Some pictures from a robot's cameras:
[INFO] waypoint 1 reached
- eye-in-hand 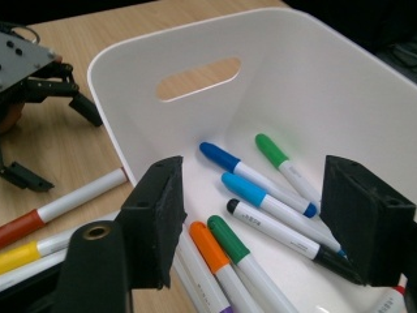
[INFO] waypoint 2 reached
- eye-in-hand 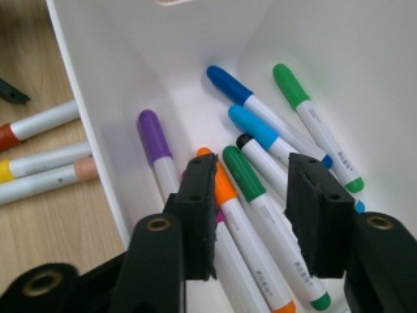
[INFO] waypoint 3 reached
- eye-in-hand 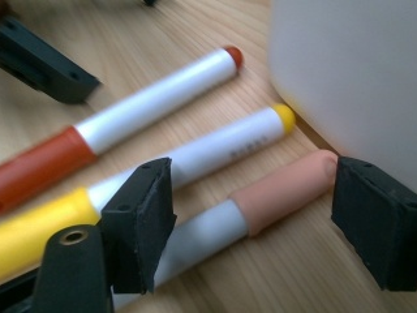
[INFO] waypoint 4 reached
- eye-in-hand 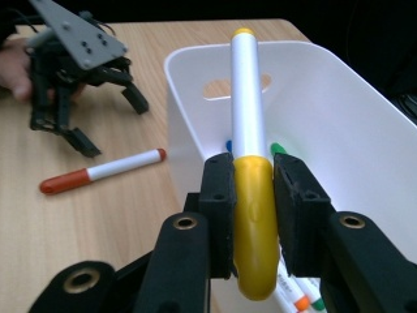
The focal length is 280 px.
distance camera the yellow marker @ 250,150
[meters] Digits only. 0.116
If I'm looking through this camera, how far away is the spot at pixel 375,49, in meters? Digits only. 1.472
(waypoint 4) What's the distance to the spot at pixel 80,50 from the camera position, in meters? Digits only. 0.274
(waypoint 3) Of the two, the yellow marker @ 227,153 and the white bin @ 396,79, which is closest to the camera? white bin
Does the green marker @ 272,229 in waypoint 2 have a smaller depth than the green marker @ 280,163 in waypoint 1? yes
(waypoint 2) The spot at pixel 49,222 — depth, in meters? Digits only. 0.218
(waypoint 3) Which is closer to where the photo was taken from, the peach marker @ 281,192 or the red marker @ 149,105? peach marker
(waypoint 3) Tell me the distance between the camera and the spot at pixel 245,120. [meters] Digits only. 0.120
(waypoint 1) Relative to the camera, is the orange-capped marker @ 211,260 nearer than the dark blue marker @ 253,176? yes
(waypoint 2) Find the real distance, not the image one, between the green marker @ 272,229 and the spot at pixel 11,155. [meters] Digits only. 0.214
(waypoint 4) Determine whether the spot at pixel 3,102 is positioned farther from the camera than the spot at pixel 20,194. yes
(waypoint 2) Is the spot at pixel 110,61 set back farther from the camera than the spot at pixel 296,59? no
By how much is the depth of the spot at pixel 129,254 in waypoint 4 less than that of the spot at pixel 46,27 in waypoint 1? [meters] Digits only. 0.192
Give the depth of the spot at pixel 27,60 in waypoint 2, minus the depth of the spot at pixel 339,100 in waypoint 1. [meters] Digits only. 0.041
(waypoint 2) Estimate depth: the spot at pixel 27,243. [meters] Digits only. 0.212
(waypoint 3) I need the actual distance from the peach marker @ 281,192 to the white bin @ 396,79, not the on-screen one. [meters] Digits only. 0.052
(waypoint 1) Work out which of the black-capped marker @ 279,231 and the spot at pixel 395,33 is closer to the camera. black-capped marker @ 279,231
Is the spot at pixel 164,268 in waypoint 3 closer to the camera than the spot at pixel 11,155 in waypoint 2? yes
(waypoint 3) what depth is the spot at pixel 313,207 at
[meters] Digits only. 0.112
